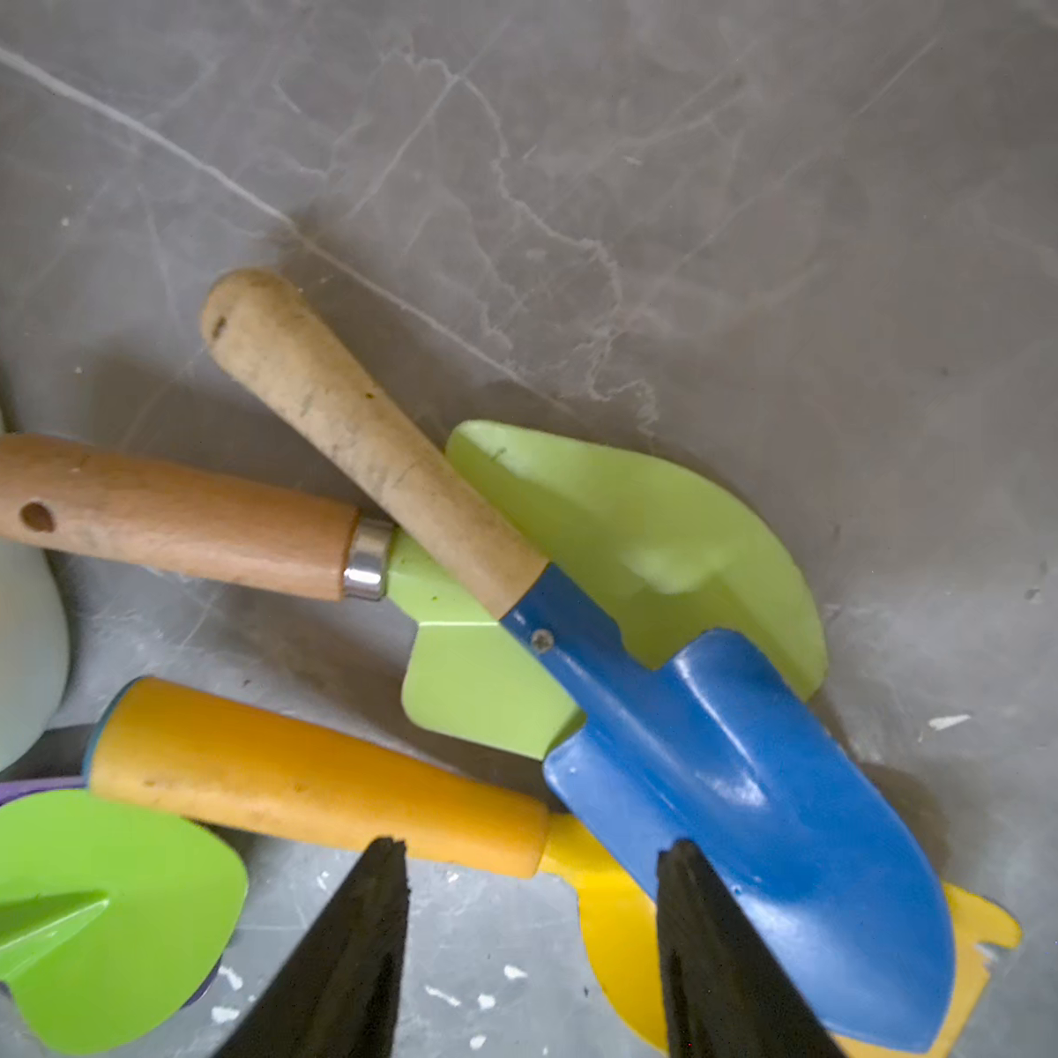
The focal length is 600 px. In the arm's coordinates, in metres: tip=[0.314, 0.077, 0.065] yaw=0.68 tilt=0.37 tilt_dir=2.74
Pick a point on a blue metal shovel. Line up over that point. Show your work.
Blue metal shovel: at (737, 761)
Spot straight below the gripper: (555, 719)
Error right in the picture ≈ 0.040 m
Error up in the picture ≈ 0.001 m
Picture right, in the arm's axes = (cos(yaw), sin(yaw)) = (cos(0.68), sin(0.68)) = (0.778, 0.629)
Picture up, in the arm's axes = (-sin(yaw), cos(yaw)) = (-0.629, 0.778)
Move = error right × picture right + error up × picture up = 0.040 × (0.778, 0.629) + 0.001 × (-0.629, 0.778) = (0.030, 0.026) m
Goal = tip + move = (0.314, 0.077) + (0.030, 0.026) = (0.344, 0.103) m
Distance to move = √(0.030² + 0.026²) = 0.040 m
Lined up before moving (within 0.02 m)? 0.040 ≥ 0.02, so no
